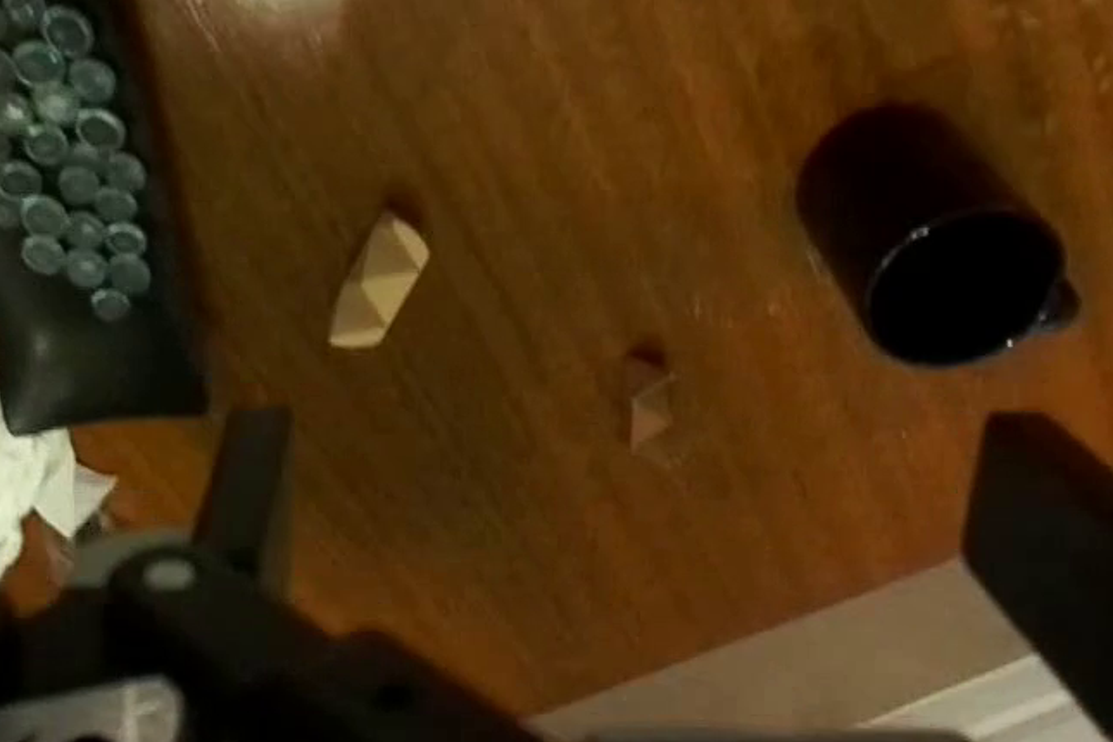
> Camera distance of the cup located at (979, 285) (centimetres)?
55.6cm
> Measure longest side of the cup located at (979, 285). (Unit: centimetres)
12.0cm
